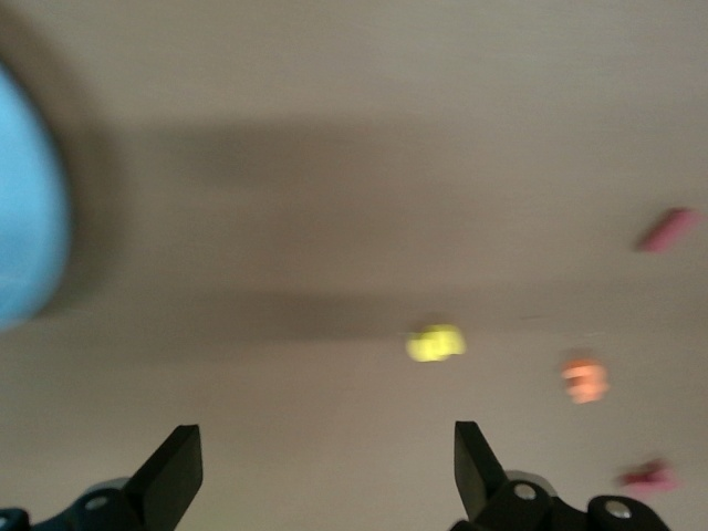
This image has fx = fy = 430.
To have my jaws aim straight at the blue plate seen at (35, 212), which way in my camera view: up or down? up
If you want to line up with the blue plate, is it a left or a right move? left
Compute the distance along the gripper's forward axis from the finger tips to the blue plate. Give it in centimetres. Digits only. 7.5
